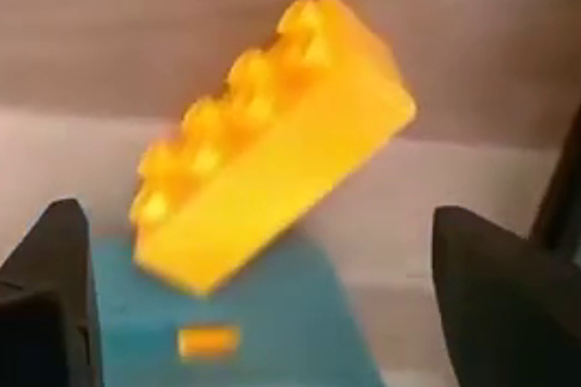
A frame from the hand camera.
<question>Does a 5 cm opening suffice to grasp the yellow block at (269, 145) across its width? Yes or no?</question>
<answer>Yes</answer>
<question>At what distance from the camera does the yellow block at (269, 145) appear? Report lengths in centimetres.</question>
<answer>14.0 cm</answer>
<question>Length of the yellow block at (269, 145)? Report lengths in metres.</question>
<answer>0.070 m</answer>
